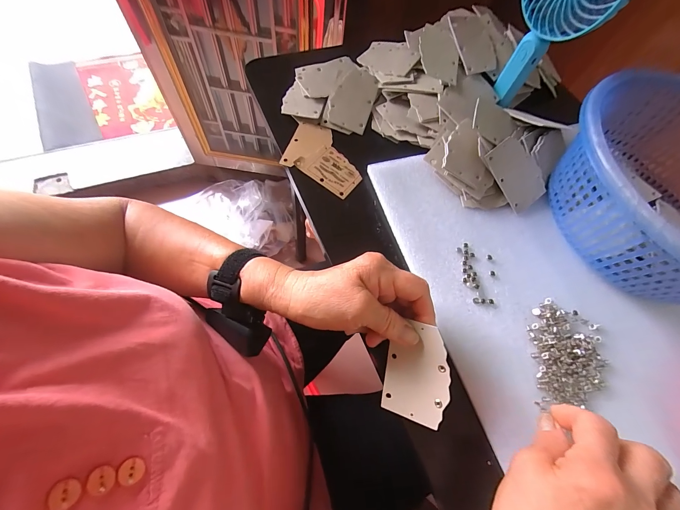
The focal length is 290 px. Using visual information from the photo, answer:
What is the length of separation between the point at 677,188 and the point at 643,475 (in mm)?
400

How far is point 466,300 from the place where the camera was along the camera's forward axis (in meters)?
0.30

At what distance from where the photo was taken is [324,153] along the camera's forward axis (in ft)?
1.23

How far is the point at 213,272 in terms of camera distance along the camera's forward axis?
0.27 meters

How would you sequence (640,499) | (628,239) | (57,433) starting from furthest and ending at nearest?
(628,239) → (640,499) → (57,433)

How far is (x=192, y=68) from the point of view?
768 mm

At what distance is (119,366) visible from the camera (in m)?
0.18

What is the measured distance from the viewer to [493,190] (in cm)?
35.7

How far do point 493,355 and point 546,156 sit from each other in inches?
10.19

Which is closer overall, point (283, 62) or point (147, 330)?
point (147, 330)

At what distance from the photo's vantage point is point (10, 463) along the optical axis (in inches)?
5.06

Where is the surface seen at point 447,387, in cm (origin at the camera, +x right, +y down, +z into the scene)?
(8.8, 10.9, 24.1)

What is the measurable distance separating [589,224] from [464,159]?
0.14 metres

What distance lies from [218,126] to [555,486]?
1068 mm

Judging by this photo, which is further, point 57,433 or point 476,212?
point 476,212

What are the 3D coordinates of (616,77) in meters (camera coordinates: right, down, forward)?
(0.293, -0.188, 0.311)

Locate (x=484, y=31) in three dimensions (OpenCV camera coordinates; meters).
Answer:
(0.198, -0.306, 0.401)

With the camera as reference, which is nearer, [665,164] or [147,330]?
[147,330]

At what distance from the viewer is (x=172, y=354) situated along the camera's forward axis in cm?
20.5

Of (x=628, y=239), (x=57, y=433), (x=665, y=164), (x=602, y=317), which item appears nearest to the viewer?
(x=57, y=433)

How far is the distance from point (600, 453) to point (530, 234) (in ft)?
0.75

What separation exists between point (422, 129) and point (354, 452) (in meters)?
0.48

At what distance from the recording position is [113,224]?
0.28m
